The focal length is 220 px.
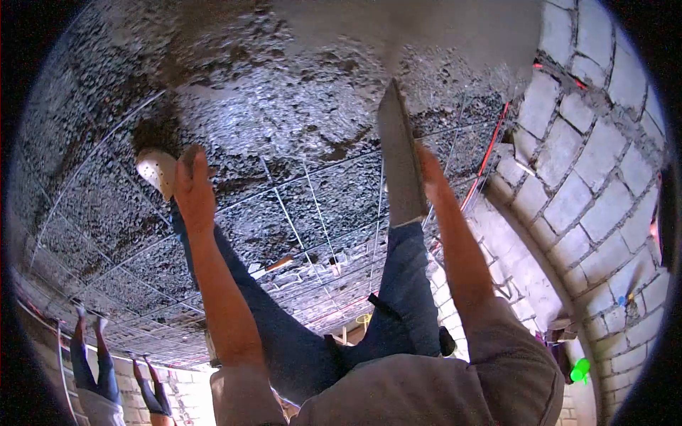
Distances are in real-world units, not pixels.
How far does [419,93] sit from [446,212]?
17.86 inches

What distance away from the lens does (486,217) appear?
1355 millimetres

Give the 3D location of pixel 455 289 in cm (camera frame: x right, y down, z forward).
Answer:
(20.8, 13.2, 34.7)

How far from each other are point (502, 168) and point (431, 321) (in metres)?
1.179

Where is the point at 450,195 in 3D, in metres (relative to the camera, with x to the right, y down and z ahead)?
(0.208, -0.044, 0.384)

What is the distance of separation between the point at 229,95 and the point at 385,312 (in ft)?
2.119

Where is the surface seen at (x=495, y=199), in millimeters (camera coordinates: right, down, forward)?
(1067, -127, 1254)

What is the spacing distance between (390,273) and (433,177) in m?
0.338

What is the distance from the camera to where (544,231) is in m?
0.957

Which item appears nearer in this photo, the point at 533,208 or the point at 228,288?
the point at 228,288

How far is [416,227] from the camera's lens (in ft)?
2.449

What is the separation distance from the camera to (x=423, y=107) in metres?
0.679

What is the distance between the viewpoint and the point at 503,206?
1.211m

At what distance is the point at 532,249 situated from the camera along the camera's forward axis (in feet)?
3.694

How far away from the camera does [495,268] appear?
1.421 meters

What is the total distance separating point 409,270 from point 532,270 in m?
1.138

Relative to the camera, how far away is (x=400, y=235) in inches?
28.69

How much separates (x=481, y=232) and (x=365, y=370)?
1.678 meters

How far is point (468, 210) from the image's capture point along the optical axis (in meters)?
1.460
